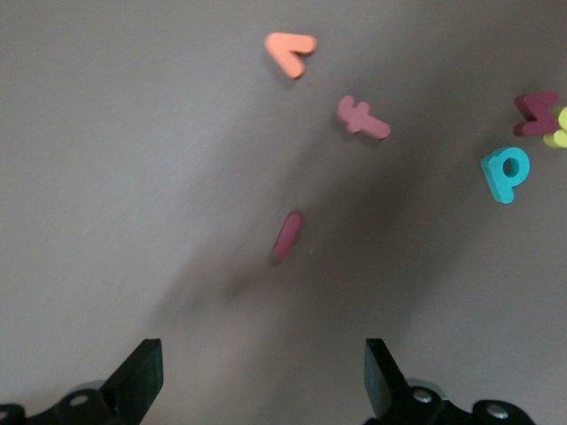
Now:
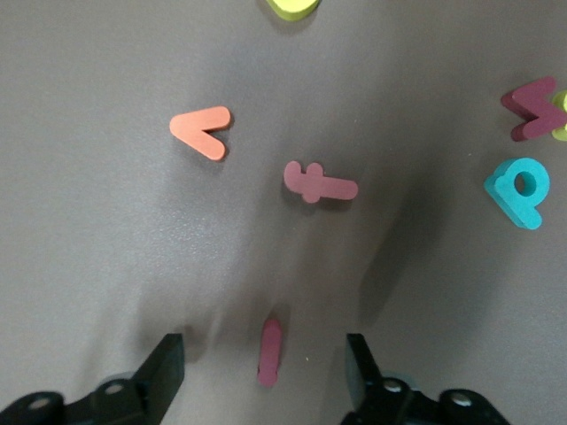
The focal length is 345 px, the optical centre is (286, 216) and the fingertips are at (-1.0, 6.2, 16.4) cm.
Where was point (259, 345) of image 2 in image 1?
[281, 226]
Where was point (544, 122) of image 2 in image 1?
[540, 125]
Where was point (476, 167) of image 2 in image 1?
[479, 145]
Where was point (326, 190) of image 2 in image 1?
[366, 126]
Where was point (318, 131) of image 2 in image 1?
[373, 79]
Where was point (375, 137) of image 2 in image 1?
[413, 97]
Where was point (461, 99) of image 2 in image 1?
[485, 89]
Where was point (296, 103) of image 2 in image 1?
[363, 51]
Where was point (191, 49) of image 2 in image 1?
out of view
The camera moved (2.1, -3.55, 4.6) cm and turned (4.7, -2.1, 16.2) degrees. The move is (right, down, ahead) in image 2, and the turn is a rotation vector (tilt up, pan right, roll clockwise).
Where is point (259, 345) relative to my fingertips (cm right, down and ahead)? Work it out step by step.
Same point in image 1: (281, 226)
Lens distortion: small
With the camera's turn undone = (281, 226) rotated by (-4.7, 2.1, -16.2) degrees = (300, 253)
Disparity in y = 253 - 345 = -92 px
Pixels from centre = 253 - 216 = 37 px
Depth = (focal length * move down - pixels from centre * move ahead) / disparity = (345 * (-3.55) - 37 * 4.6) / (-92) = (-1224.75 - 170.2) / (-92) = -1394.95 / (-92) = 15.2 cm
Right of the camera = (x - centre x) * depth / focal length = (259 - 286) * 15.2 / 345 = -1.2 cm
Down from the camera = (y - centre y) * depth / focal length = (345 - 216) * 15.2 / 345 = 5.7 cm
Offset = (right, down, depth) - fingertips = (-1.2, 5.7, 15.2) - (-1.0, 6.2, 16.4) = (-0.2, -0.5, -1.2) cm
If I closed now, would that point be between the fingertips? yes
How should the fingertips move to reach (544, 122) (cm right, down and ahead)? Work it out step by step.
Same point in image 1: (540, 125)
Lens distortion: small
With the camera's turn undone = (540, 125) rotated by (-4.7, 2.1, -16.2) degrees = (521, 84)
Disparity in y = 84 - 122 = -38 px
Pixels from centre = 84 - 216 = -132 px
Depth = (focal length * move down - pixels from centre * move ahead) / disparity = (345 * (-3.55) - (-132) * 4.6) / (-38) = (-1224.75 - (-607.2)) / (-38) = -617.55 / (-38) = 16.3 cm
Right of the camera ≈ 12.4 cm
Down from the camera ≈ -4.5 cm
Offset = (right, down, depth) - fingertips = (12.4, -4.5, 16.3) - (-1.0, 6.2, 16.4) = (13.4, -10.7, -0.1) cm
If I closed now, would that point be between the fingertips? no
